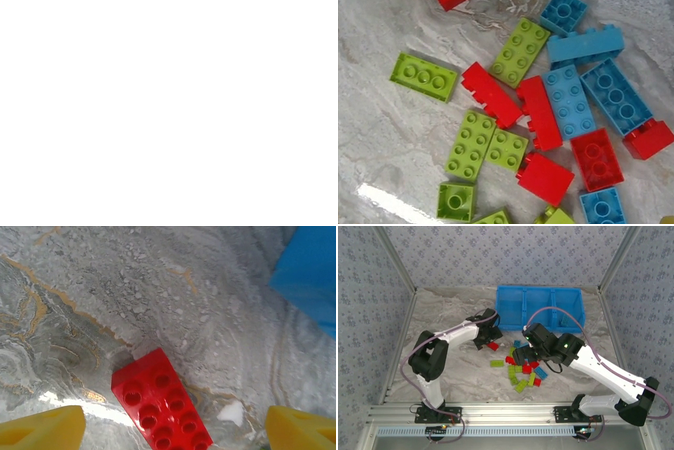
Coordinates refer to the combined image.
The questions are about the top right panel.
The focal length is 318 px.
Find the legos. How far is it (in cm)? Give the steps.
Position in the image: (545, 123)
Opposite edges: (526, 79), (551, 148)
Span in the image = sqrt((551 - 526)^2 + (148 - 79)^2) = 73 px
Physical span ≈ 6.4 cm
Distance from the camera = focal length * physical span / span in the image = 318 * 6.4 / 73 = 27.9 cm
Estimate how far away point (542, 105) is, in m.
0.27
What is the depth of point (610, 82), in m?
0.28
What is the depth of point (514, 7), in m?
0.32
